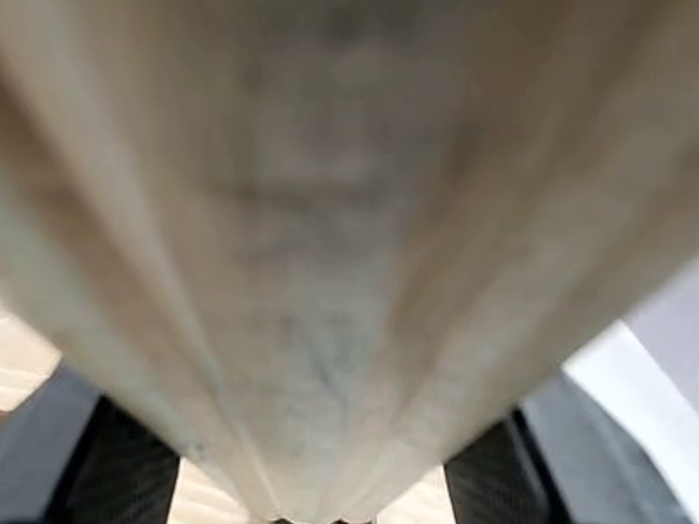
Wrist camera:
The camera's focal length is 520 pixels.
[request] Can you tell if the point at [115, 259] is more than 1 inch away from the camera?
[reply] Yes.
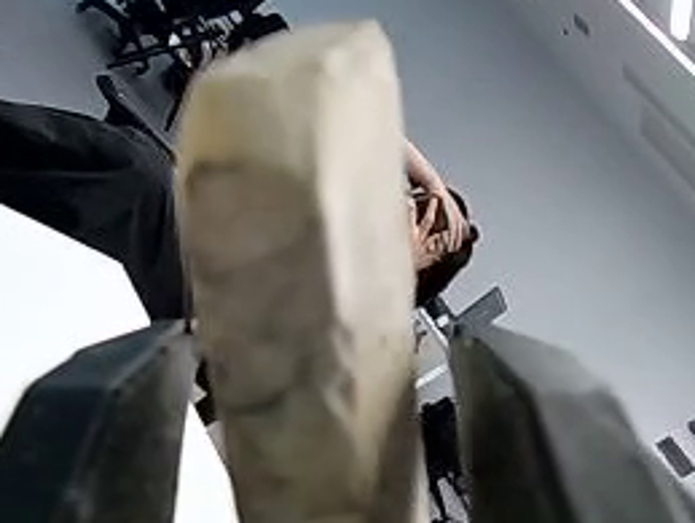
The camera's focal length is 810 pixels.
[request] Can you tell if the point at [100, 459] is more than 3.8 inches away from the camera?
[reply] No.
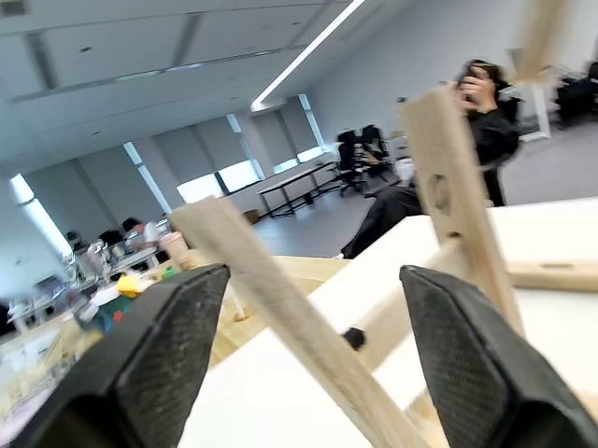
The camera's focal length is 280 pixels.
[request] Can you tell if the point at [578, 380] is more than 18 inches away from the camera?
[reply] No.
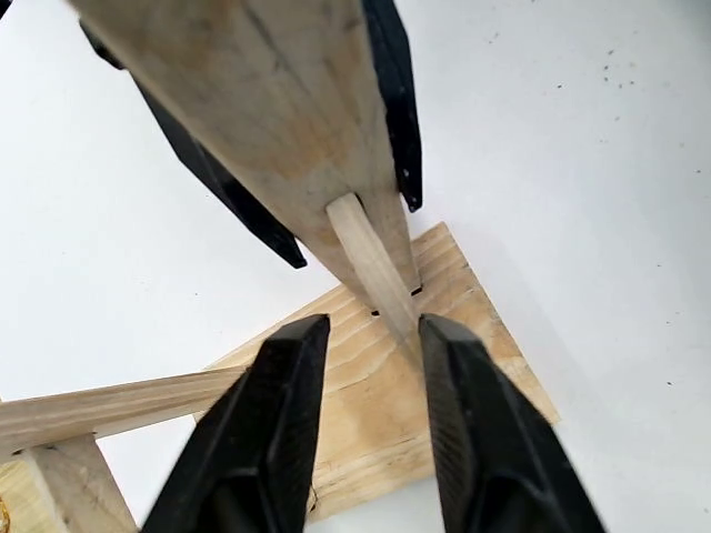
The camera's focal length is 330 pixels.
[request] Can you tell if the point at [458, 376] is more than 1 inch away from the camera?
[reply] Yes.
